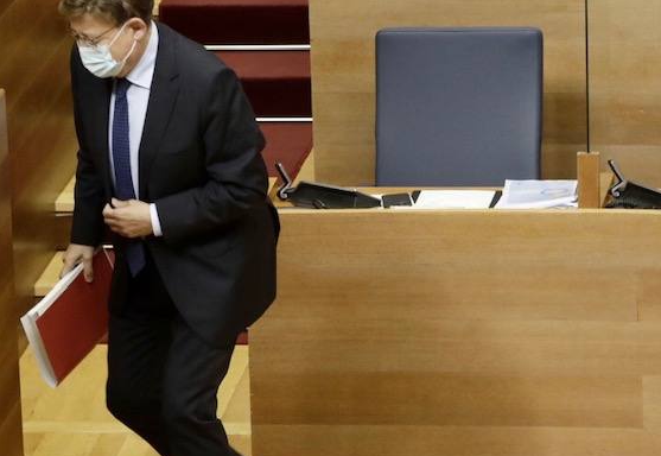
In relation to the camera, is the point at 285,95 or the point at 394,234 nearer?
the point at 394,234

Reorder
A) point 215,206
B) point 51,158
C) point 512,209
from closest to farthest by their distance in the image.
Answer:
point 215,206
point 512,209
point 51,158

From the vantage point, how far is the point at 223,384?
961cm

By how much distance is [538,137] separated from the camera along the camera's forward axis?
9.23 metres

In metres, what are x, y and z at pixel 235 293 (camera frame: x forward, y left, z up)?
(7.05, 0.14, -0.10)

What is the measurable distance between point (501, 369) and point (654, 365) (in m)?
0.29

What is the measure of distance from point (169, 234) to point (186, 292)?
0.19m

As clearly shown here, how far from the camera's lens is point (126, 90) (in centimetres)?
693

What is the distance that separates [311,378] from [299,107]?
253cm

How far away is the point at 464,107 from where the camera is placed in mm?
9267

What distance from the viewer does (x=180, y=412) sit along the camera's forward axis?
7.04 meters

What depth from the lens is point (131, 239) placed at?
279 inches

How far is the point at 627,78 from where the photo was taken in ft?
31.3

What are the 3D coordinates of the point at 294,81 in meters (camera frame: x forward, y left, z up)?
(11.18, 0.08, 0.34)

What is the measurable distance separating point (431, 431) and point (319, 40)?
1.23 meters

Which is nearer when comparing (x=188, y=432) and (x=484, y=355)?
(x=188, y=432)

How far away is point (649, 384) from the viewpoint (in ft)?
28.2

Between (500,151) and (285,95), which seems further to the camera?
(285,95)

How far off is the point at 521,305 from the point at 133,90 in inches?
71.3

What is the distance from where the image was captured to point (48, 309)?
693 centimetres

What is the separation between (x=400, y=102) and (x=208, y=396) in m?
2.32

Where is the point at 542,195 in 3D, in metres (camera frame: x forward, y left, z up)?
(8.72, -0.39, 0.06)

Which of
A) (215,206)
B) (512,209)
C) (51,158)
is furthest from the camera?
(51,158)
